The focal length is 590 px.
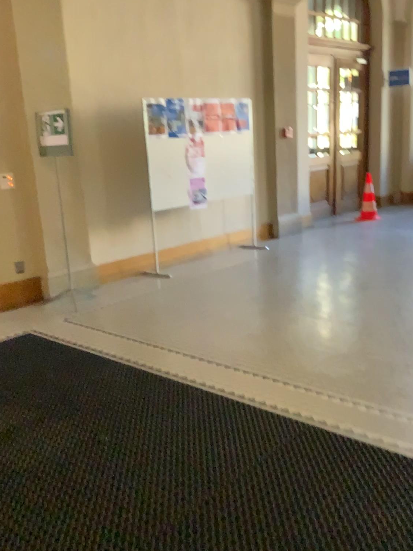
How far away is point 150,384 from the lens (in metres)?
3.74

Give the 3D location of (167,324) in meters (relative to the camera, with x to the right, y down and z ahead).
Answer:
(-0.33, 0.41, 4.90)

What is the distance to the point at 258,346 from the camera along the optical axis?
169 inches

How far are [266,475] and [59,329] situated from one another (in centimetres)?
278

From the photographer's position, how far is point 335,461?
2.72 m

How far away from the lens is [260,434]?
3.02 meters

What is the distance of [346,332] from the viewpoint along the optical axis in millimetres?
4441

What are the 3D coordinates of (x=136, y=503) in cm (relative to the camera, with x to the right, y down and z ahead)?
(-30, 98, 251)

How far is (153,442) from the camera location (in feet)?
9.78

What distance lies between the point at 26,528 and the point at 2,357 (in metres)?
2.23

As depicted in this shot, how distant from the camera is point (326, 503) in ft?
7.95

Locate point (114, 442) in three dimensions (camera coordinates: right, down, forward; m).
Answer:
(-0.47, 0.86, 3.00)

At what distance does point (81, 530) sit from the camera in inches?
92.6

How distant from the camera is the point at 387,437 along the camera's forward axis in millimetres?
2914
